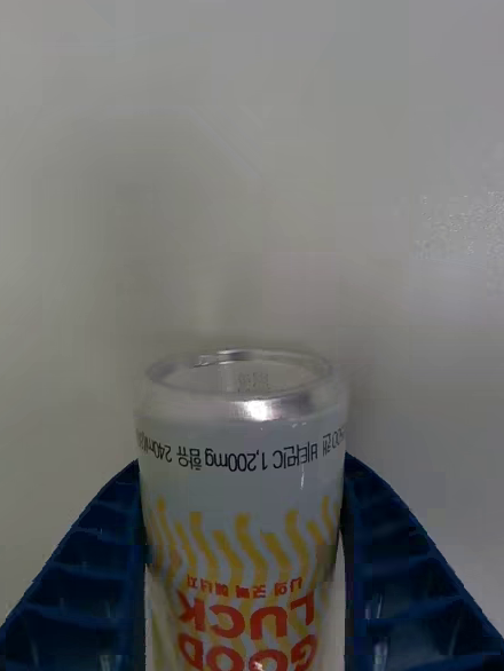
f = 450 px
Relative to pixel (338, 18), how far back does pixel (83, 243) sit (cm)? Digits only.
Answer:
2.3
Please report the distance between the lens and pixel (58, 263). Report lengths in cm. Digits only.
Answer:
14.5
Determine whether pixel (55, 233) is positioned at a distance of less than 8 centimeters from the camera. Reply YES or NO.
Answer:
NO.
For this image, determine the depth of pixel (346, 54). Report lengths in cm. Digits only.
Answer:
12.1
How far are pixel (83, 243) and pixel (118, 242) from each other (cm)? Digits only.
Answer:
1.2
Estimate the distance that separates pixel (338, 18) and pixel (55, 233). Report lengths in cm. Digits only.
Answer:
10.5
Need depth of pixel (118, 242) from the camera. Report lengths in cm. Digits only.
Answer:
14.1
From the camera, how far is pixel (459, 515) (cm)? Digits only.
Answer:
13.9
